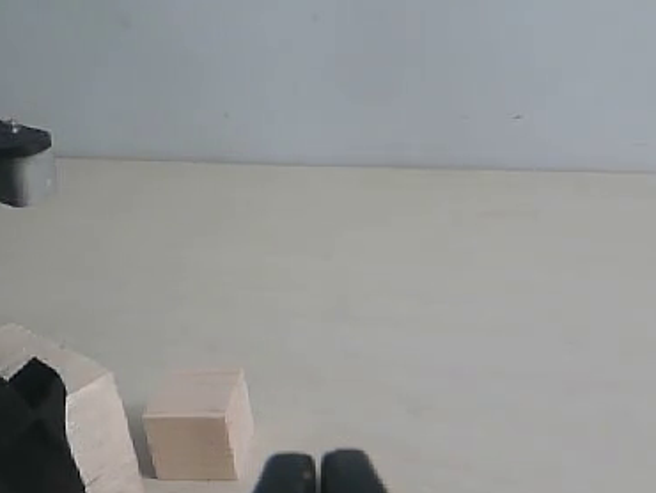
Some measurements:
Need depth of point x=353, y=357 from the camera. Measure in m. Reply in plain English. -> About 0.491m.
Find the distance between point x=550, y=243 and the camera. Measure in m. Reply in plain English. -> Around 0.589m.
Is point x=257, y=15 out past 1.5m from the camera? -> No
